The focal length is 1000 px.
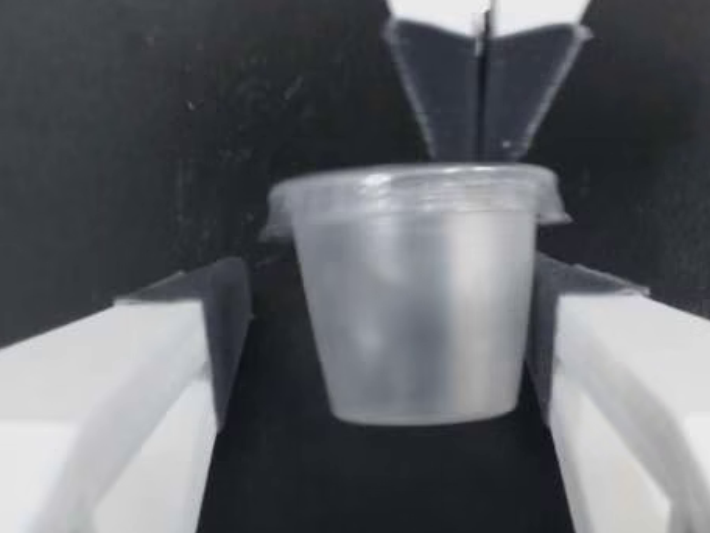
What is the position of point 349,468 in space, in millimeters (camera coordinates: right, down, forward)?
(-1, 30, 152)

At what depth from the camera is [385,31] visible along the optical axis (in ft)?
0.589

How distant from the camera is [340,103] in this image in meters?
0.174

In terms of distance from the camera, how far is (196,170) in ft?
0.562

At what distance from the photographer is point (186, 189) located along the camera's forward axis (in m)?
0.170

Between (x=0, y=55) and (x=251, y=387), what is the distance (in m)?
0.079

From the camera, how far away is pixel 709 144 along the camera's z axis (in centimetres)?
16.8

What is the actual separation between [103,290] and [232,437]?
33 mm

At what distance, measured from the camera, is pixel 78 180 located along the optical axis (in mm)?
172

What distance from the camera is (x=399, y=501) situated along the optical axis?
149mm

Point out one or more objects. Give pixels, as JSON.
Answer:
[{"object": "cup", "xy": [413, 315]}]

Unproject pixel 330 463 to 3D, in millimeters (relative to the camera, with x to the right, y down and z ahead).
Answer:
(-4, 30, 152)

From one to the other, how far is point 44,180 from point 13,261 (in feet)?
0.050

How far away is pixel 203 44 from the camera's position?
0.181m

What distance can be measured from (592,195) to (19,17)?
4.31 inches
